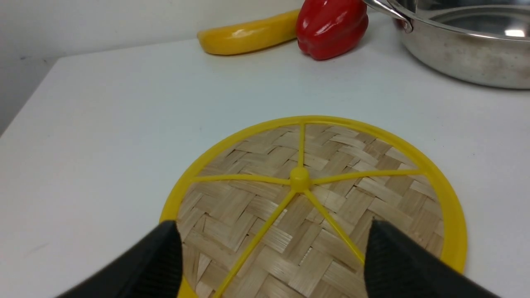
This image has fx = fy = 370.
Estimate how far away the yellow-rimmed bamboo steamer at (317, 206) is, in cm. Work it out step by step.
Real size ~ 21.8 cm
Endpoints: (164, 207), (460, 206)
Size in the image = sqrt((460 - 164)**2 + (207 - 206)**2) = 296 px
Depth = focal length * real size / size in the image = 370 * 21.8 / 296 = 27.2 cm
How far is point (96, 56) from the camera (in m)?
0.51
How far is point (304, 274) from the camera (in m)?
0.23
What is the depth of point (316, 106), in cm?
37.5
